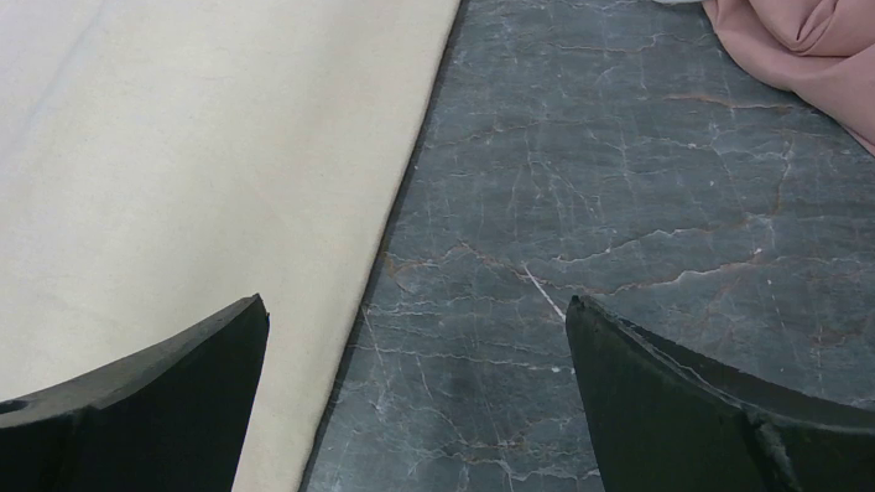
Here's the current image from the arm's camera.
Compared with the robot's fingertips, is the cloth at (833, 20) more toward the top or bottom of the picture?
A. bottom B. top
B

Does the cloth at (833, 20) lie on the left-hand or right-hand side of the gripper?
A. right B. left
A

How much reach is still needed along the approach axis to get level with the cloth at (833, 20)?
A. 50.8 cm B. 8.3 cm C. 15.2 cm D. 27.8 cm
C

